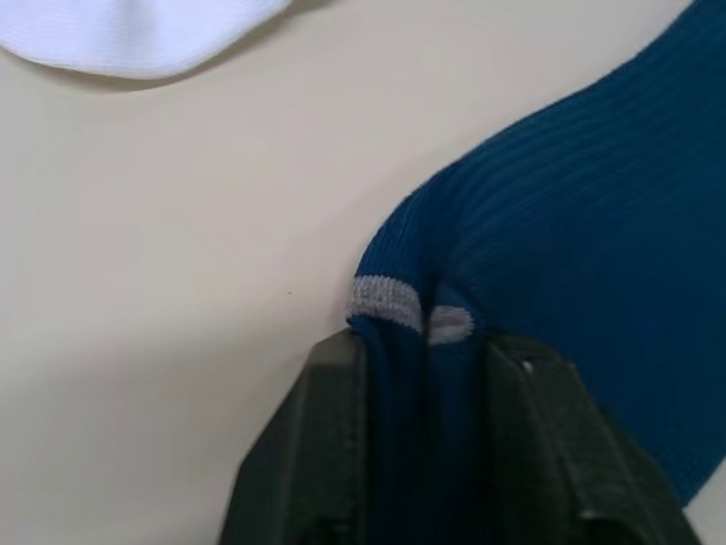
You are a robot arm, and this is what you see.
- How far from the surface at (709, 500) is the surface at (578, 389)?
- ~0.046 metres
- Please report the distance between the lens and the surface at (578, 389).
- ~0.068 metres
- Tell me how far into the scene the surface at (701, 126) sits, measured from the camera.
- ~0.124 metres
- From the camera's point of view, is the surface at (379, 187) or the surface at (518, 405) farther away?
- The surface at (379, 187)
